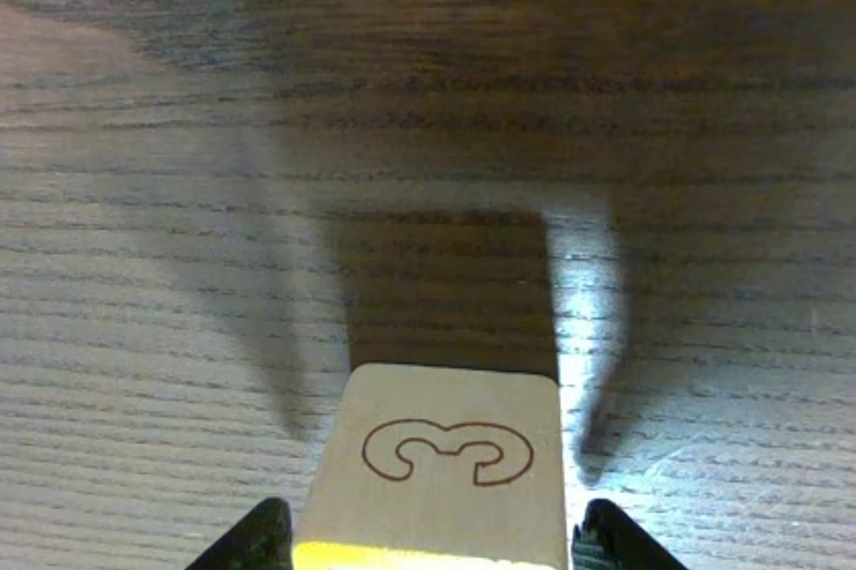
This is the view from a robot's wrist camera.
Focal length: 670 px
| the block distance to camera | 0.069 metres |
